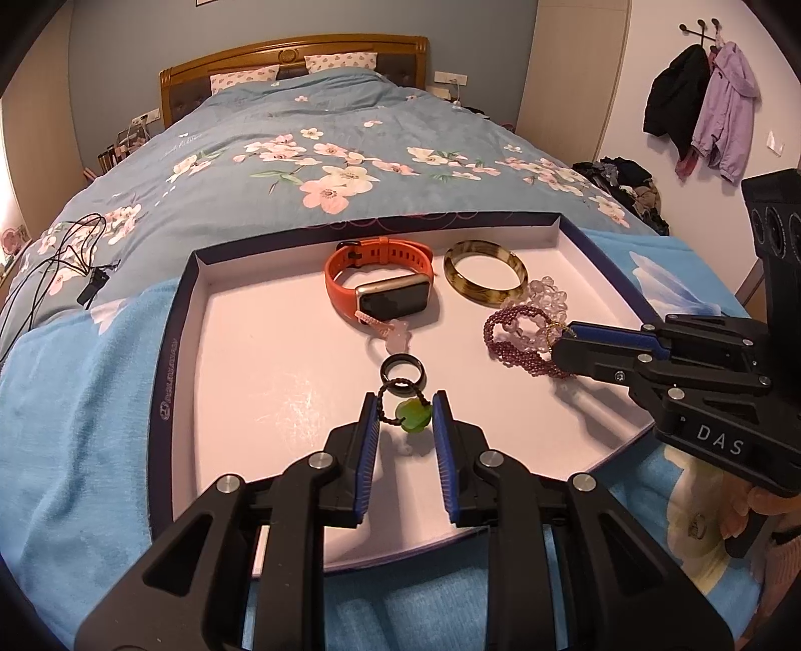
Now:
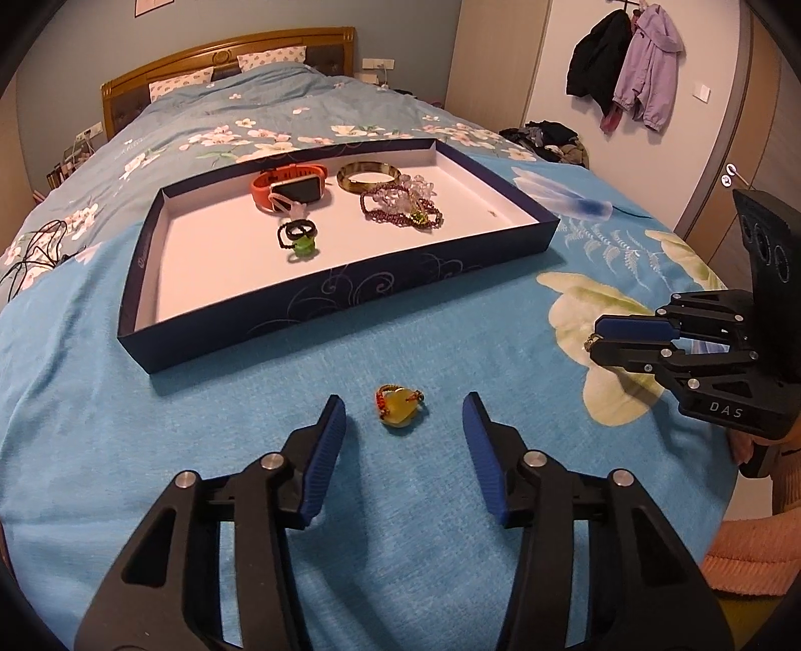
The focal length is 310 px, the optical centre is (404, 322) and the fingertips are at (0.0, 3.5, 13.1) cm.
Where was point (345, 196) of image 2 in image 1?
[457, 300]
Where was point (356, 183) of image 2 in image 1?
[473, 285]
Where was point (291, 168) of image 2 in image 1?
[382, 243]
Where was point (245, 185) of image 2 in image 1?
[315, 258]
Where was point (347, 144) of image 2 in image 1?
[457, 213]
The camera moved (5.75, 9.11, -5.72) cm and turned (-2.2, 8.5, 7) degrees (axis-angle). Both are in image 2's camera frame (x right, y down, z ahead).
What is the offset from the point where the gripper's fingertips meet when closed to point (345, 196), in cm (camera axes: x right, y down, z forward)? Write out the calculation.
Same point in image 1: (457, 300)
Lens distortion: too large to triangulate
Depth: about 24.9 cm
Right of the camera: about -5.1 cm
Down from the camera: about -11.0 cm
Offset = (right, down, depth) - fingertips = (-5.1, -11.0, 24.9) - (0.0, 3.5, 13.1) = (-5.1, -14.5, 11.8) cm
Between the fingers? no
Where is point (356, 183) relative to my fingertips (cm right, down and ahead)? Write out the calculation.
Same point in image 1: (473, 285)
Lens distortion: too large to triangulate
Depth: about 24.7 cm
Right of the camera: about -4.2 cm
Down from the camera: about -12.1 cm
Offset = (right, down, depth) - fingertips = (-4.2, -12.1, 24.7) - (0.0, 3.5, 13.1) = (-4.2, -15.6, 11.6) cm
Between the fingers? no
